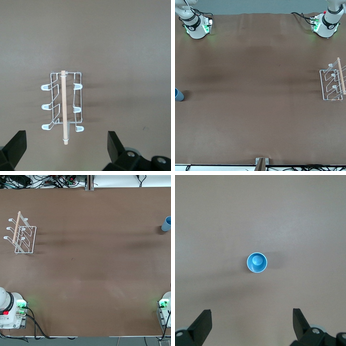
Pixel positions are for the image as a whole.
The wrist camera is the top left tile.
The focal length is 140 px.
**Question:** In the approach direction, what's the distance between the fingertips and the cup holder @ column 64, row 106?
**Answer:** Close to 28.1 centimetres.

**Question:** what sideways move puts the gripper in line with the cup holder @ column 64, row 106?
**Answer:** 2.8 centimetres to the left.

